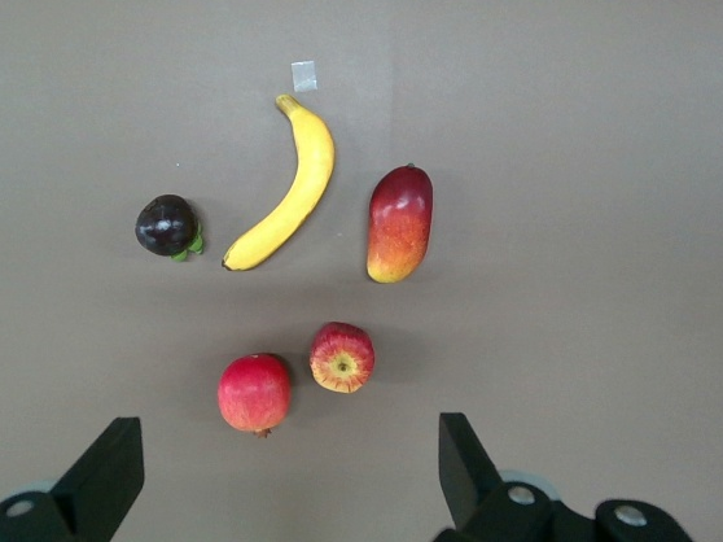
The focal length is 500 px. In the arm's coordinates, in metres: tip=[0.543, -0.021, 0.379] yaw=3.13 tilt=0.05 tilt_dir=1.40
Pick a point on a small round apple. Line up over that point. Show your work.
Small round apple: at (342, 357)
Where the gripper would land: (319, 244)
Gap right in the picture: about 0.022 m
Gap up in the picture: about -0.106 m
Picture right, in the arm's axes = (cos(yaw), sin(yaw)) = (cos(3.13), sin(3.13)) = (-1.000, 0.012)
Picture up, in the arm's axes = (-sin(yaw), cos(yaw)) = (-0.012, -1.000)
Move = gap right * picture right + gap up * picture up = 0.022 * (-1.000, 0.012) + (-0.106) * (-0.012, -1.000) = (-0.021, 0.106) m
Goal = tip + move = (0.543, -0.021) + (-0.021, 0.106) = (0.522, 0.085) m
Distance to move = sqrt((-0.021)^2 + 0.106^2) = 0.108 m
Lined up already (within 0.02 m)? 0.108 >= 0.02, so no
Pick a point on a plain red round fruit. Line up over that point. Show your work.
Plain red round fruit: at (253, 387)
Where the gripper would land: (319, 244)
Gap right in the picture: about -0.067 m
Gap up in the picture: about -0.133 m
Picture right, in the arm's axes = (cos(yaw), sin(yaw)) = (cos(3.13), sin(3.13)) = (-1.000, 0.012)
Picture up, in the arm's axes = (-sin(yaw), cos(yaw)) = (-0.012, -1.000)
Move = gap right * picture right + gap up * picture up = -0.067 * (-1.000, 0.012) + (-0.133) * (-0.012, -1.000) = (0.069, 0.132) m
Goal = tip + move = (0.543, -0.021) + (0.069, 0.132) = (0.612, 0.111) m
Distance to move = sqrt(0.069^2 + 0.132^2) = 0.149 m
Lined up already (within 0.02 m)? 0.149 >= 0.02, so no
